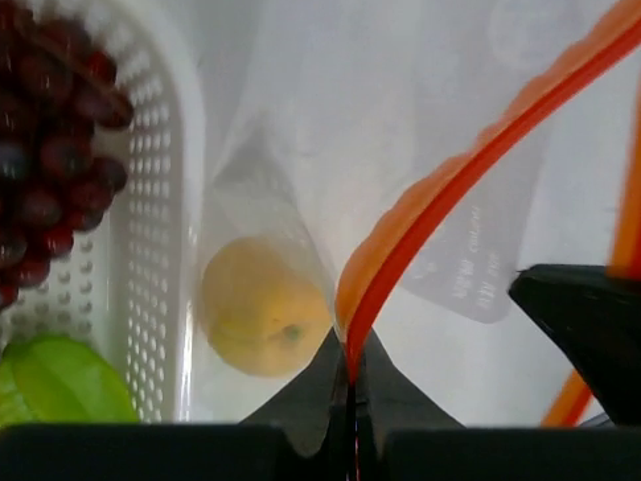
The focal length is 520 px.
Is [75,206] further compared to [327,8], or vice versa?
[327,8]

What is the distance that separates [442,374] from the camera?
0.446 metres

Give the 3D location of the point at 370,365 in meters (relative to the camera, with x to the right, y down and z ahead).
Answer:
(0.010, 0.026, 0.104)

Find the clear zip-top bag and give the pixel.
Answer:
(467, 105)

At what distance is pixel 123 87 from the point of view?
0.868 feet

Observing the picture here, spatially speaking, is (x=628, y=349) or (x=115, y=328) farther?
(x=115, y=328)

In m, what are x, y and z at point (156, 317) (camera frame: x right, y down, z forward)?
(-0.082, 0.039, 0.265)

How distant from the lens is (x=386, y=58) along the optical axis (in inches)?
14.26

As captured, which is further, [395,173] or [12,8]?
[395,173]

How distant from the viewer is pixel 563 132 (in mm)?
457

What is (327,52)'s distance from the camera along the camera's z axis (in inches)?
13.45

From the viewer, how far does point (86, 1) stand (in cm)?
22.1

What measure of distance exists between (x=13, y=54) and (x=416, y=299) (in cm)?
30.8

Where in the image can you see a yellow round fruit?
[262, 307]

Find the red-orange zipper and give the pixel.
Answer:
(533,97)

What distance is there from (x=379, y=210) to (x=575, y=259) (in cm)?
24.7

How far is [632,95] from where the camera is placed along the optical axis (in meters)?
0.491

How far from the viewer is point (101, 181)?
9.71 inches

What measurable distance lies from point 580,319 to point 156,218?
0.195 metres

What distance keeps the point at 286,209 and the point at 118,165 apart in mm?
117
